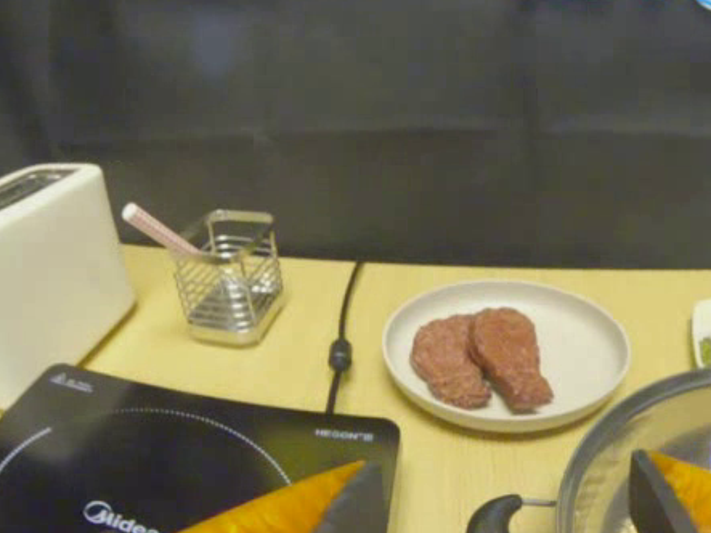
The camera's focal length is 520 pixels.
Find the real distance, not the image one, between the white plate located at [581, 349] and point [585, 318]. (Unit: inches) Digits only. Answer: 1.6
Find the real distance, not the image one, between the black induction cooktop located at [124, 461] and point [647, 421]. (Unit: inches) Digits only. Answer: 12.7
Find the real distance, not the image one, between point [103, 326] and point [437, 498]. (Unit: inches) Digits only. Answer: 14.9
